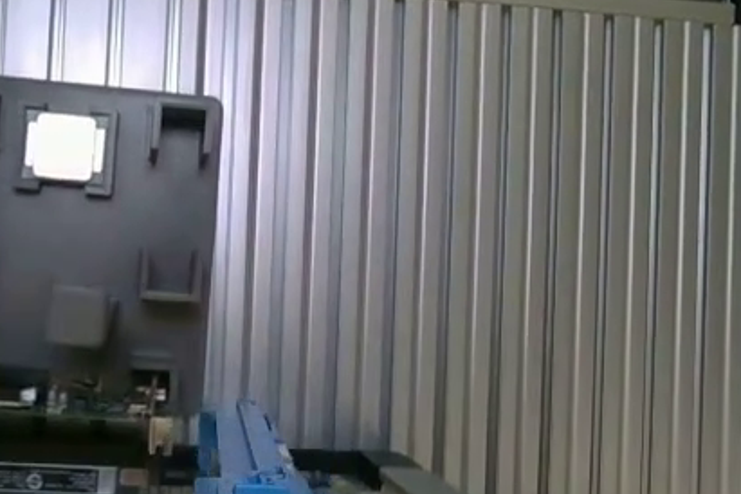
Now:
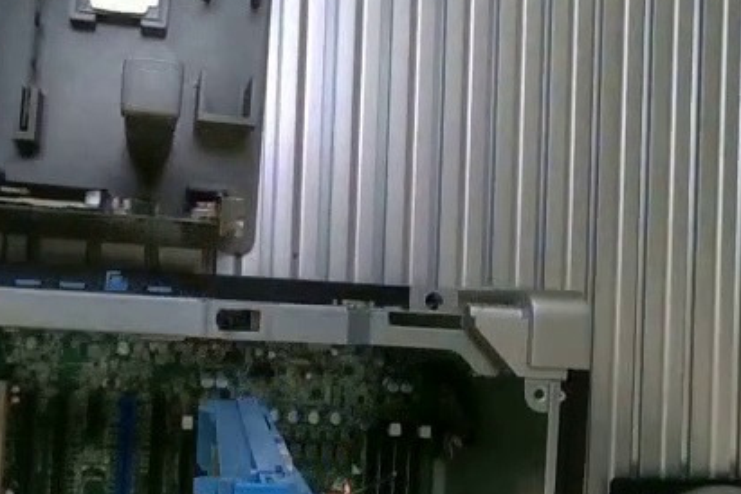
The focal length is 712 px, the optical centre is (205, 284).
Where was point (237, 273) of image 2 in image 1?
[184, 439]
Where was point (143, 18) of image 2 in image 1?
[87, 185]
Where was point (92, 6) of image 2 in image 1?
[35, 173]
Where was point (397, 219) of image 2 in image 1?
[348, 378]
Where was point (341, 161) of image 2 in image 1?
[291, 321]
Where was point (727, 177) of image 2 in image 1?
[684, 326]
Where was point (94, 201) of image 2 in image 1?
[30, 397]
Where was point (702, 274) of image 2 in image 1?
[658, 426]
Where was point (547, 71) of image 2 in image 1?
[502, 222]
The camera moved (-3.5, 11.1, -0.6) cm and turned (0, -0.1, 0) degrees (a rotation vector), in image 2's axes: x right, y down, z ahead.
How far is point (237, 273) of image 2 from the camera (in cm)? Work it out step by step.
Same point in image 1: (184, 439)
Lens distortion: small
Corrected for the turn = (184, 439) rotated by (0, 0.1, 0) degrees = (185, 439)
Parallax in y = 439 − 273 = 166 px
Pixels from centre = 439 − 284 = 155 px
Depth = (focal length × move down − pixels from centre × move ahead) ÷ parallax = (712 × 11.1 − 155 × (-0.6)) ÷ 166 = (7903.2 − (-93)) ÷ 166 = 7996.2 ÷ 166 = 48.2 cm
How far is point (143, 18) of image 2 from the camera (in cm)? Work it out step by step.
Same point in image 1: (87, 185)
Lens distortion: small
Corrected for the turn = (87, 185) rotated by (0, 0.1, 0) degrees = (88, 185)
Parallax in y = 185 − 18 = 167 px
Pixels from centre = 185 − 284 = -99 px
Depth = (focal length × move down − pixels from centre × move ahead) ÷ parallax = (712 × 11.1 − (-99) × (-0.6)) ÷ 167 = (7903.2 − 59.4) ÷ 167 = 7843.8 ÷ 167 = 47.0 cm
